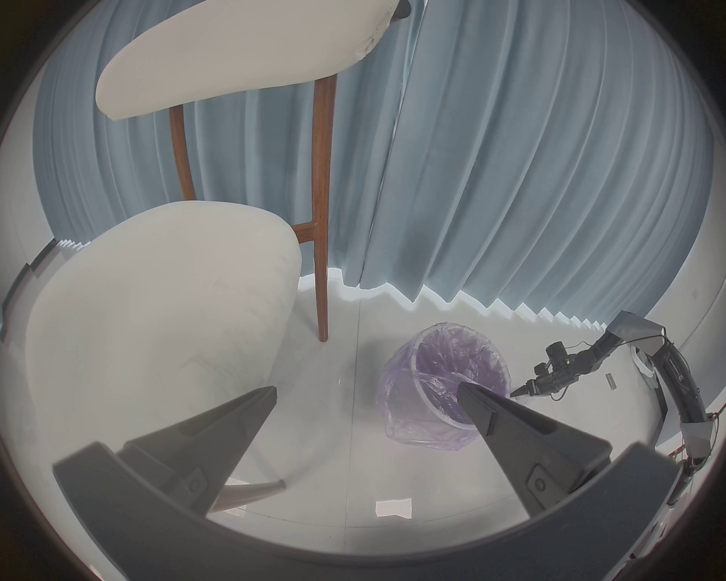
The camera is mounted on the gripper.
The distance between the lens and pixel (401, 302) is 31 inches.
The distance of pixel (401, 302) from pixel (357, 170) is about 20 inches.
Measured from the camera, the farther of pixel (309, 284) and pixel (446, 213) is pixel (309, 284).
